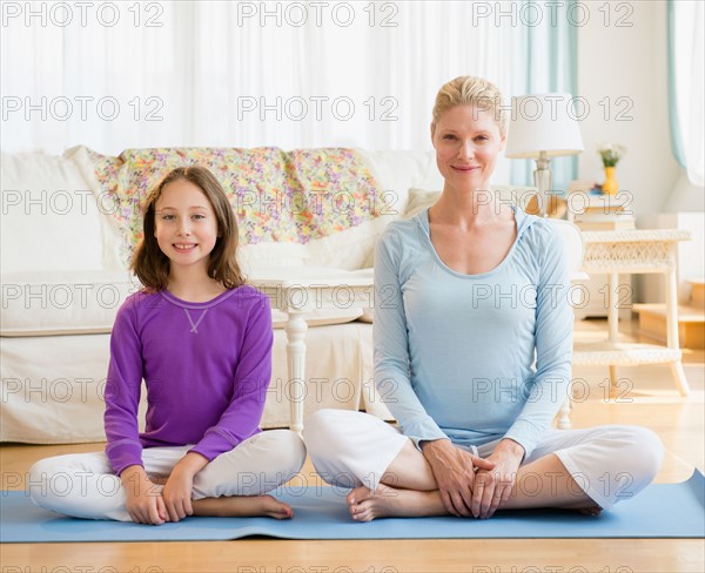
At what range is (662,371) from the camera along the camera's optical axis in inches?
155

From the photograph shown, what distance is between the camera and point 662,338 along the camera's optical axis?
4703 mm

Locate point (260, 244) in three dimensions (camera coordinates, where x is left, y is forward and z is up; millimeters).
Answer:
(322, 3463, 146)

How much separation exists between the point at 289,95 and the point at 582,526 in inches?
153

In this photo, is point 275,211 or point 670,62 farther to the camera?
point 670,62

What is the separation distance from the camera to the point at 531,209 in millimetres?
3564

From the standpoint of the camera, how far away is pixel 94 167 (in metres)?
3.53

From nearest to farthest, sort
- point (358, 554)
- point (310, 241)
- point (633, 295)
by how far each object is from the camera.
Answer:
point (358, 554), point (310, 241), point (633, 295)

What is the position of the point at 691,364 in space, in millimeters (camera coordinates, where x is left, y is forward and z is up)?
(-1410, 4129, -325)

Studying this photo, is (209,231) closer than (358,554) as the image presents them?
No

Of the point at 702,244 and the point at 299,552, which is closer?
the point at 299,552

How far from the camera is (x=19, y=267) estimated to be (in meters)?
3.25

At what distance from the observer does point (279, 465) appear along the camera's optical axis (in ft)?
6.10

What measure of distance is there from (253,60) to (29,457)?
310 centimetres

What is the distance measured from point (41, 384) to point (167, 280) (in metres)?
0.93

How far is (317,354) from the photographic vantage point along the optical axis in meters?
2.98

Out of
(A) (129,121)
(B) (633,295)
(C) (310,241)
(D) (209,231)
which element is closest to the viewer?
(D) (209,231)

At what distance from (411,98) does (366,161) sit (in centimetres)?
190

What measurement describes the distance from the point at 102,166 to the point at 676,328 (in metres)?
2.11

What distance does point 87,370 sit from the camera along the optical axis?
2818mm

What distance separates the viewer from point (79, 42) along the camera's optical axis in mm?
4844

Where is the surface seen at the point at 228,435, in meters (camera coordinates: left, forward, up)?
(0.23, 1.88, -0.28)

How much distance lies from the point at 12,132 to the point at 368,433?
11.3ft
